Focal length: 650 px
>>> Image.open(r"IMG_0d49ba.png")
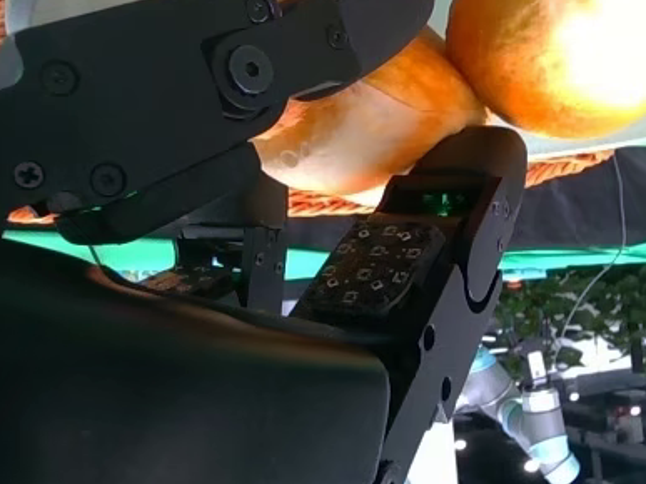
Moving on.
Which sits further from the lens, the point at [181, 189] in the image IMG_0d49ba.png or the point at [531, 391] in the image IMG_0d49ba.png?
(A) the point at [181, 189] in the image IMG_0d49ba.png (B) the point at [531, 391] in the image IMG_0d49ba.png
(B)
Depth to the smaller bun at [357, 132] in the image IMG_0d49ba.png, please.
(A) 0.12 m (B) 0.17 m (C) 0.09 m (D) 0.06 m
(A)
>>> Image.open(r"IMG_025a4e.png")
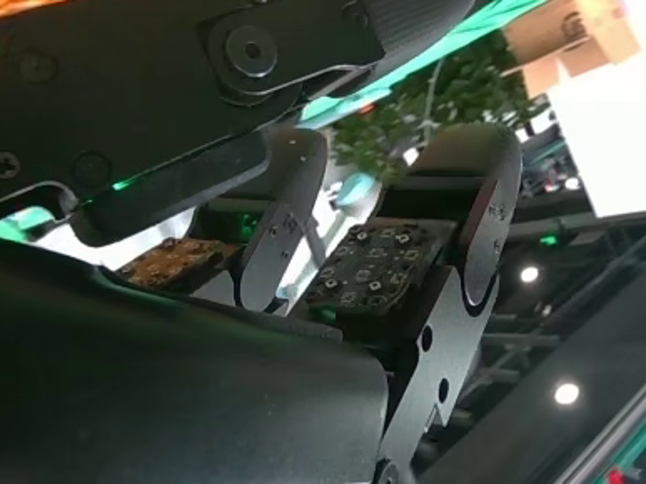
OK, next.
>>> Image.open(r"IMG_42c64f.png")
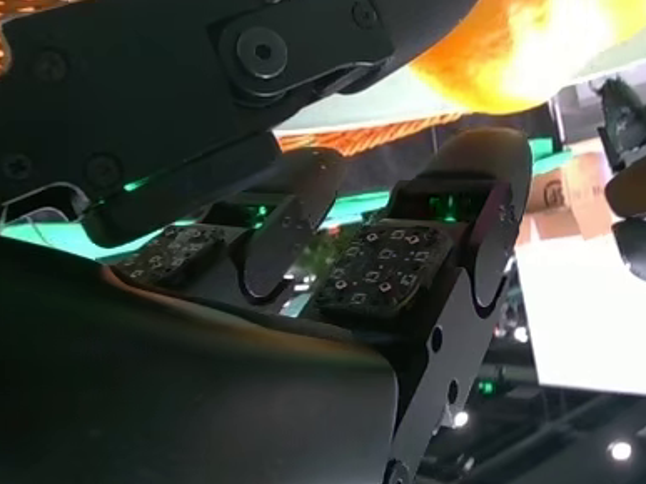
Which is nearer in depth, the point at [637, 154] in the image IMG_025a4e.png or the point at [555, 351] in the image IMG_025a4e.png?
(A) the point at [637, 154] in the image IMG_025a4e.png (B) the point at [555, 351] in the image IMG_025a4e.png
(A)
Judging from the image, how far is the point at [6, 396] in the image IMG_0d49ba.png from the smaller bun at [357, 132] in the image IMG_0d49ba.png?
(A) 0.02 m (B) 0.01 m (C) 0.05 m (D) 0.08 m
(D)
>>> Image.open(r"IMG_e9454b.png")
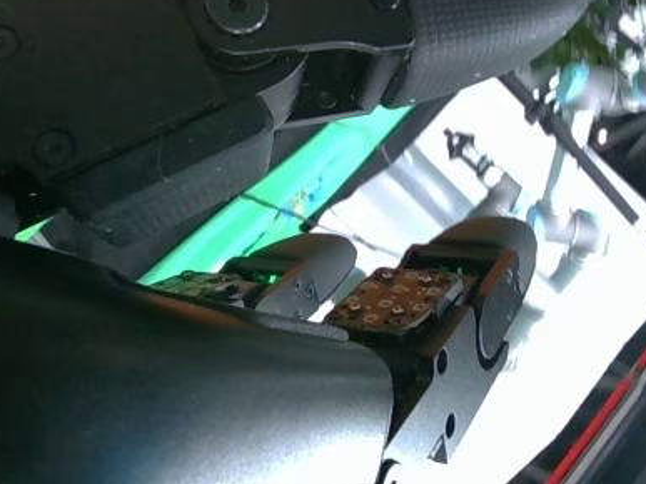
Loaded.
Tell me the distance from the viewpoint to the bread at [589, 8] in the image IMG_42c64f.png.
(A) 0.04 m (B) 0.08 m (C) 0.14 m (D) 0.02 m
(C)
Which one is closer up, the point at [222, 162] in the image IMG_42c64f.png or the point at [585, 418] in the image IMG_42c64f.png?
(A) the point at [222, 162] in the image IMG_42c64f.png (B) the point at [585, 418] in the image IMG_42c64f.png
(A)
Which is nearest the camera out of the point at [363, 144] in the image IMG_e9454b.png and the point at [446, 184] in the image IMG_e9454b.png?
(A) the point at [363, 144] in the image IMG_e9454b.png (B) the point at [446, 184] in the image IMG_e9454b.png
(A)
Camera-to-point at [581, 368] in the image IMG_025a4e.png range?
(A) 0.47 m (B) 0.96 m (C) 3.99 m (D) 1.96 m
(C)
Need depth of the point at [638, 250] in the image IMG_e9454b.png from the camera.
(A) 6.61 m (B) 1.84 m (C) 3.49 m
(B)
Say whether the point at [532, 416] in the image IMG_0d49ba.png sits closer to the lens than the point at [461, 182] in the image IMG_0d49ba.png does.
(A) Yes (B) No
(B)
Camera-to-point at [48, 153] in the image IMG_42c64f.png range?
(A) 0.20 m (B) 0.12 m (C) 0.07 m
(C)
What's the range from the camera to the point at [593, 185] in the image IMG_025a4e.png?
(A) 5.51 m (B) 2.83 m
(B)
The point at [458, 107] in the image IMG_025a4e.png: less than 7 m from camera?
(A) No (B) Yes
(B)
